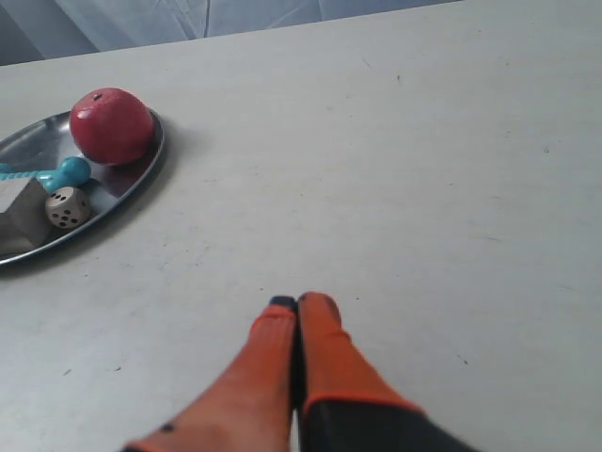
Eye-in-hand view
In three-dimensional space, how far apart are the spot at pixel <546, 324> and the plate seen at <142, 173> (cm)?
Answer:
I'd say 38.2 cm.
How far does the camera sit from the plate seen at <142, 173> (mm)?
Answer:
I'd estimate 479 mm.
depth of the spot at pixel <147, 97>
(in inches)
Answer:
I'd say 24.4 in.
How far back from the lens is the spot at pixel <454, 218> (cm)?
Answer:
Looks like 34.0 cm.
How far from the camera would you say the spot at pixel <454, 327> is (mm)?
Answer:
It's roughly 279 mm from the lens.
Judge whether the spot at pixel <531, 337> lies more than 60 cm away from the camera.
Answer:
no
